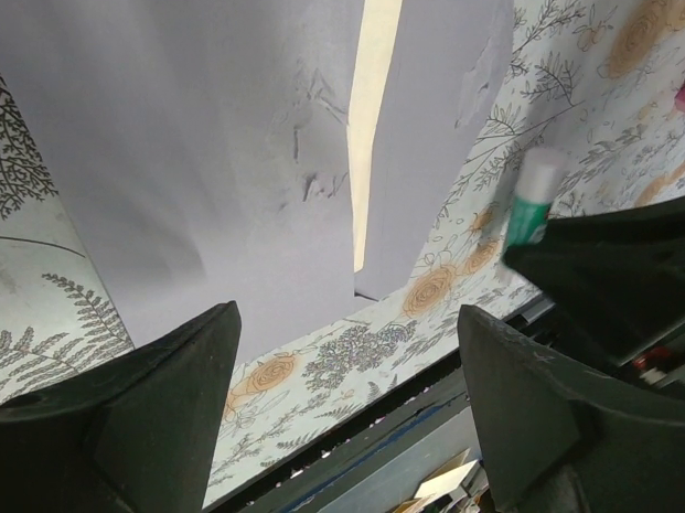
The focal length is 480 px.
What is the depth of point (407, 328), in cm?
30.4
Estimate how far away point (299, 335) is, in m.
0.224
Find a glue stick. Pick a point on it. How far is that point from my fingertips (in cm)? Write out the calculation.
Where the fingertips would meet: pixel (344, 313), depth ≈ 14.9 cm
Glue stick: pixel (543, 171), depth ≈ 23.2 cm
Forward = object depth - fingertip depth = 23.2 - 14.9 = 8.3 cm
Right of the fingertips ≈ 9.6 cm
Down from the fingertips ≈ -5.9 cm
Distance = √(forward² + right² + down²) = √(8.3² + 9.6² + (-5.9)²) = 14.0 cm
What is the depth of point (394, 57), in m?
0.155
